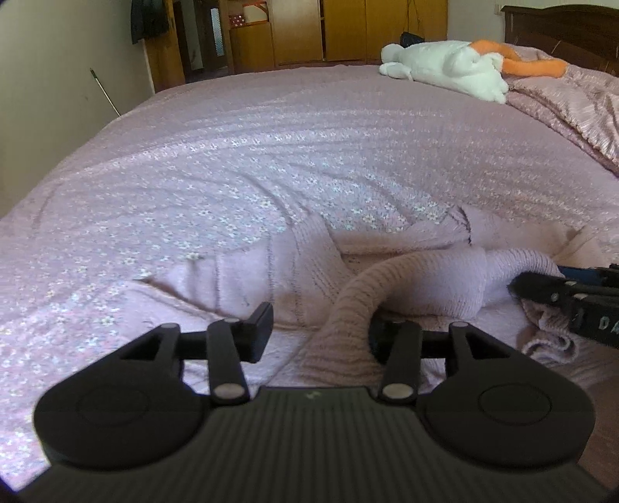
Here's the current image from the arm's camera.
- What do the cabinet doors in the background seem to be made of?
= Wood
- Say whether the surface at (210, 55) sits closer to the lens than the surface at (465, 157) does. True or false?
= False.
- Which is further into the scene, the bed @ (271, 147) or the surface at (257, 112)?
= surface at (257, 112)
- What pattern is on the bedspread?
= It has a pattern of small, pale flowers.
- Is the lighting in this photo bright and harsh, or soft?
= Soft, with no harsh shadows
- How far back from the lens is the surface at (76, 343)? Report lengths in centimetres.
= 17.1
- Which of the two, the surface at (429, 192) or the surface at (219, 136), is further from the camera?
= surface at (219, 136)
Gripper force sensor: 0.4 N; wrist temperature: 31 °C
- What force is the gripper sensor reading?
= 0.4 N
